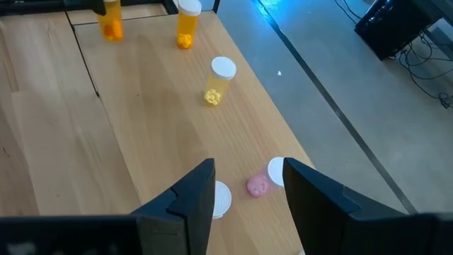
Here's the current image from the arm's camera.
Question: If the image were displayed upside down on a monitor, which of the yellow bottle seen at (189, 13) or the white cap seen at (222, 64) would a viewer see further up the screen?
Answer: the white cap

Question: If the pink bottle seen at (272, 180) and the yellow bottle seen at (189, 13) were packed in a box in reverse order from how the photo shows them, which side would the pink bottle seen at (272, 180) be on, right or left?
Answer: left

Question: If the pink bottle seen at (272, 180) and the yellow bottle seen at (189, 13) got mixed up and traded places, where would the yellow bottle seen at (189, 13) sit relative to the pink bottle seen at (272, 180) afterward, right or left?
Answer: right

